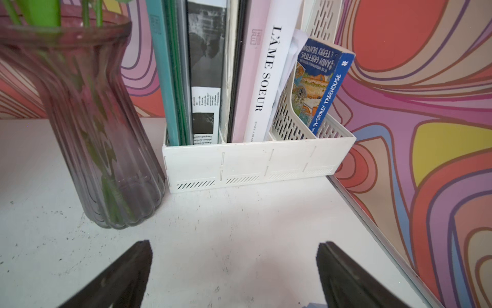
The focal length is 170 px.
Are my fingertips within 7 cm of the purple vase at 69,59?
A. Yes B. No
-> B
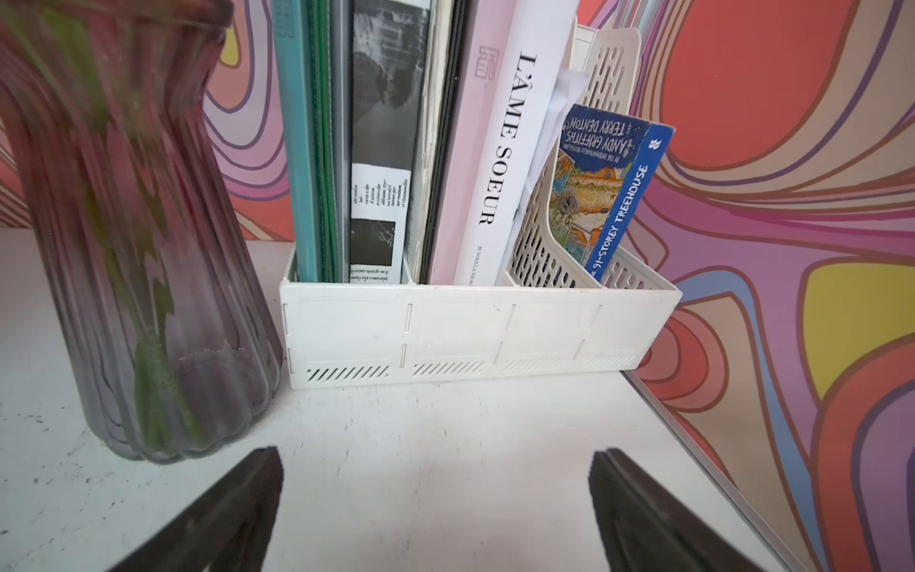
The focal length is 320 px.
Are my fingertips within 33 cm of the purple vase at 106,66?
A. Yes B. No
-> A
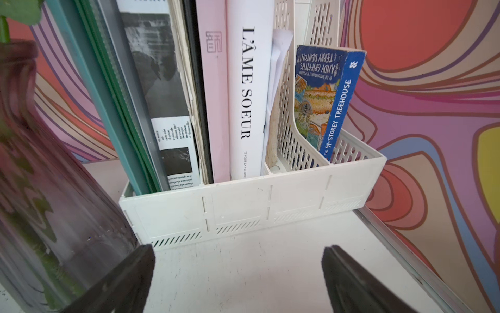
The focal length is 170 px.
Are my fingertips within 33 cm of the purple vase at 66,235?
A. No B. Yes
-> B
